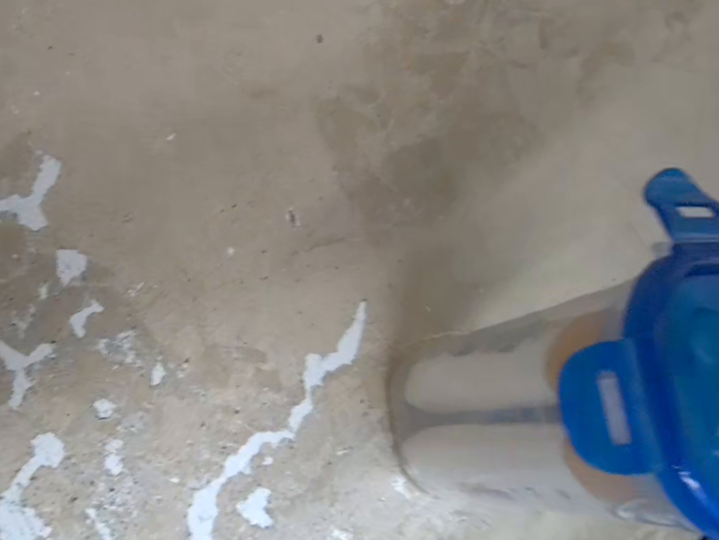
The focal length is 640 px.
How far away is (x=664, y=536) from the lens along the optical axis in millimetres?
389

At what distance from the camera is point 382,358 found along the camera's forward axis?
32.8 cm

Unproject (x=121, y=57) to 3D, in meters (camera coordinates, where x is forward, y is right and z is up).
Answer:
(0.297, -0.116, 0.097)

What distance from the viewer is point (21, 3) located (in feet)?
0.91

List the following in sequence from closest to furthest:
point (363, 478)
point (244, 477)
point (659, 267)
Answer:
point (659, 267), point (244, 477), point (363, 478)

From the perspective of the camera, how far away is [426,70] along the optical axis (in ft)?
1.28

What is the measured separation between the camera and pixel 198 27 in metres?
0.32

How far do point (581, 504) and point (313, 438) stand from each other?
4.42 inches

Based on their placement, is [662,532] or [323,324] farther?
[662,532]

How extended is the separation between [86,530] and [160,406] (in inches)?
2.15

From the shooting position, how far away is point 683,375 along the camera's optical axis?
0.661 ft

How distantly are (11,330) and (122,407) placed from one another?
0.06 meters

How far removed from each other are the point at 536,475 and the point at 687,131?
0.33m

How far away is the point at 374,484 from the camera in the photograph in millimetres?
310

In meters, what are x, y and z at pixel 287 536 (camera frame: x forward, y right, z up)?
(0.282, -0.034, -0.109)

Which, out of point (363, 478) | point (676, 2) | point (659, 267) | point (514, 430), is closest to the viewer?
point (659, 267)

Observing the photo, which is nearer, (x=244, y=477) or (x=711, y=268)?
(x=711, y=268)

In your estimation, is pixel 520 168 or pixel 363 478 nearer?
pixel 363 478

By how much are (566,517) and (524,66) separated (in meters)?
0.25

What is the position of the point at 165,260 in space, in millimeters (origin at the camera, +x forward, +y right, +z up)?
(284, -90, 4)

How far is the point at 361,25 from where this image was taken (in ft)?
1.23

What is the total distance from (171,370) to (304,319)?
7.0cm

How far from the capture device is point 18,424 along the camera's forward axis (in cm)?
23.6
